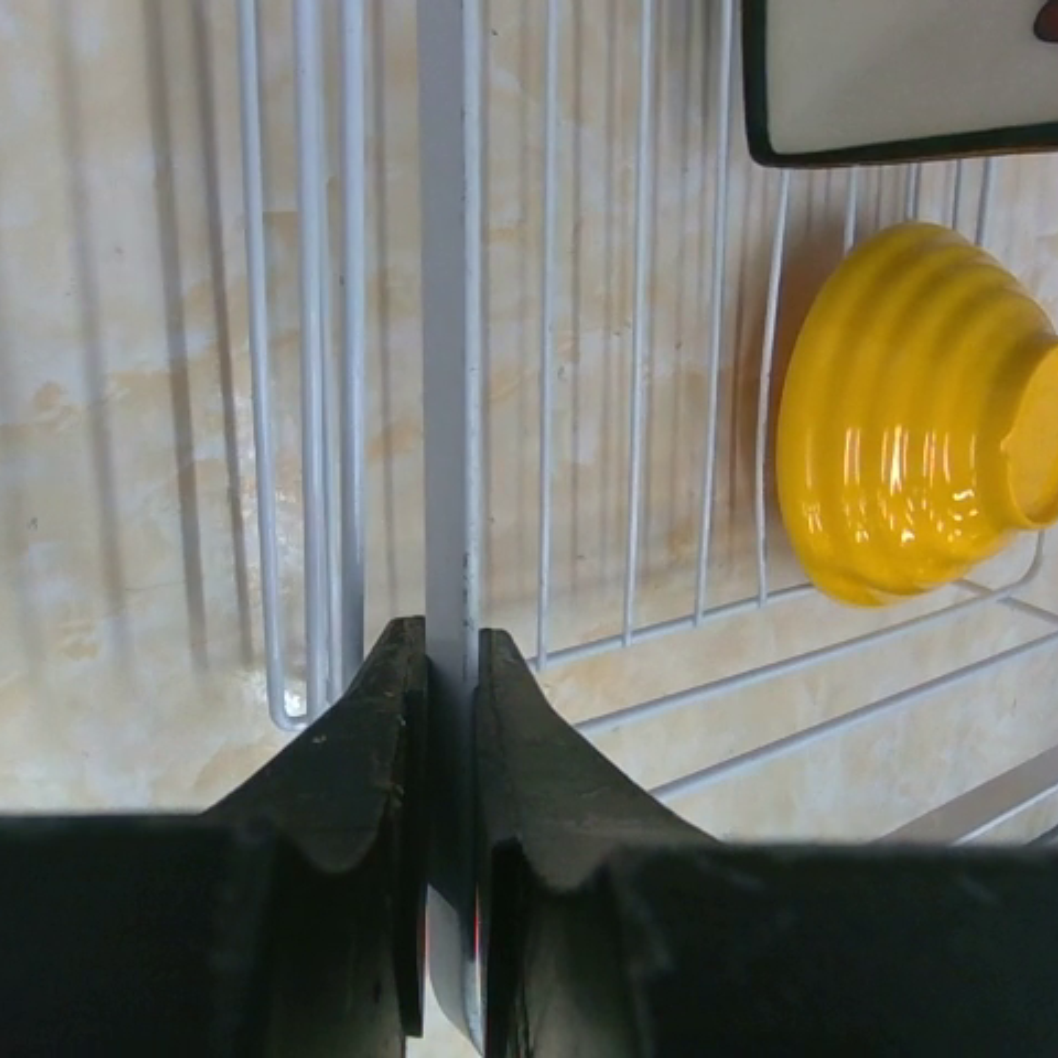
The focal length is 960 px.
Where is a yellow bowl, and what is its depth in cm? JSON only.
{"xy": [937, 406], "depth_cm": 27.3}
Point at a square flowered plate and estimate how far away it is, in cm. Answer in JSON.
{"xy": [884, 78], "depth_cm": 23.3}
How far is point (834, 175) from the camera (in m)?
0.316
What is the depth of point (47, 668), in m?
0.202
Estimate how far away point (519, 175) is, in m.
0.248
